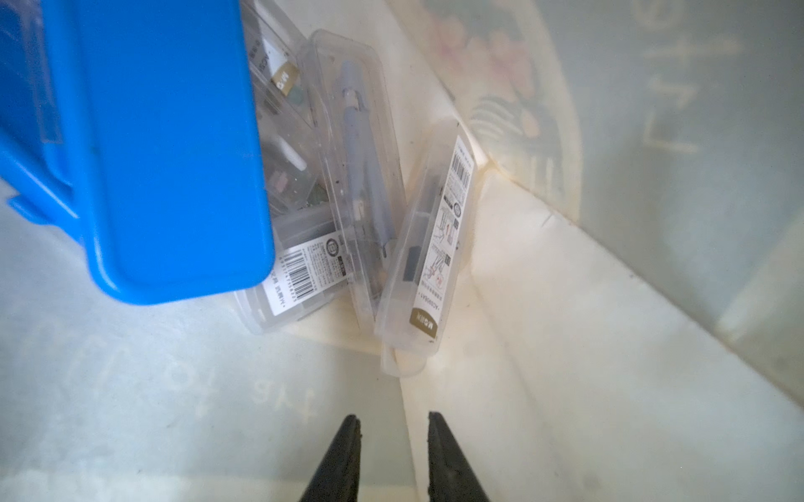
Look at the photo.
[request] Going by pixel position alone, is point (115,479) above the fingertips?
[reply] No.
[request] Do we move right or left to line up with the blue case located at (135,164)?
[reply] I'd say left.
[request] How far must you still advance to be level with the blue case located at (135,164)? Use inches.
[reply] It's 1.0 in.
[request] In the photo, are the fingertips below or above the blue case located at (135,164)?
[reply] The fingertips appear below the blue case located at (135,164) in the photo.
